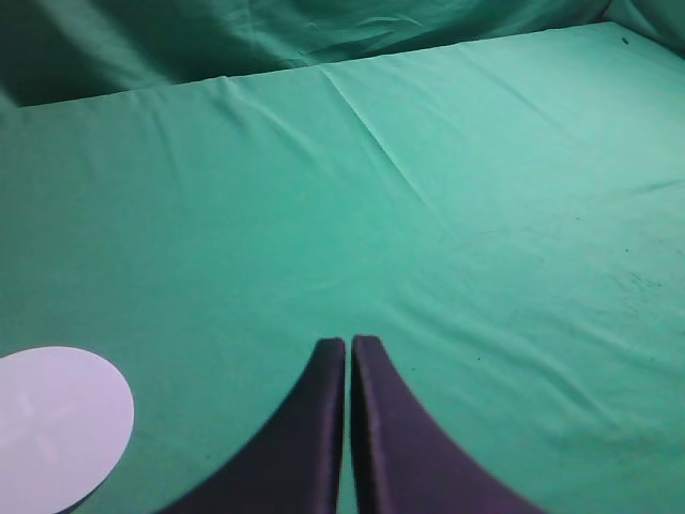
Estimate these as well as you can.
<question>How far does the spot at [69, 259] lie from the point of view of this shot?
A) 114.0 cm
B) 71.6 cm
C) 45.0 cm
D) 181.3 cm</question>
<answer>C</answer>
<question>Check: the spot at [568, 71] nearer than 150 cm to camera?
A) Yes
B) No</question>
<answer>A</answer>
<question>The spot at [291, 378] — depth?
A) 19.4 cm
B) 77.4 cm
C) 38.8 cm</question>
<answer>C</answer>
